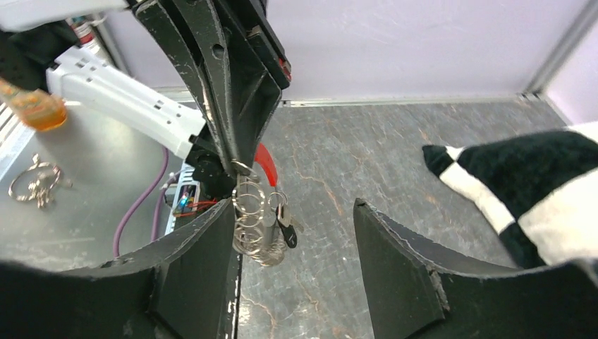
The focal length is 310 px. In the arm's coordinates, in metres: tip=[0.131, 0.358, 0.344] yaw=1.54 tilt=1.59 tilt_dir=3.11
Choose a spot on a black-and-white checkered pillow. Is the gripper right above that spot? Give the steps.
Black-and-white checkered pillow: at (526, 176)
Where the gripper would land: below the picture
Error right in the picture ≈ 0.338 m
Error up in the picture ≈ 0.195 m
Picture right, in the arm's axes = (cos(yaw), sin(yaw)) = (cos(1.54), sin(1.54)) = (0.031, 1.000)
Picture up, in the arm's axes = (-sin(yaw), cos(yaw)) = (-1.000, 0.031)
Move = error right · picture right + error up · picture up = 0.338 · (0.031, 1.000) + 0.195 · (-1.000, 0.031) = (-0.185, 0.344) m
New position = tip + move = (0.131, 0.358) + (-0.185, 0.344) = (-0.054, 0.702) m
Length of the move = √((-0.185)² + 0.344²) = 0.391 m
Lined up (within 0.02 m)? 0.391 ≥ 0.02, so no
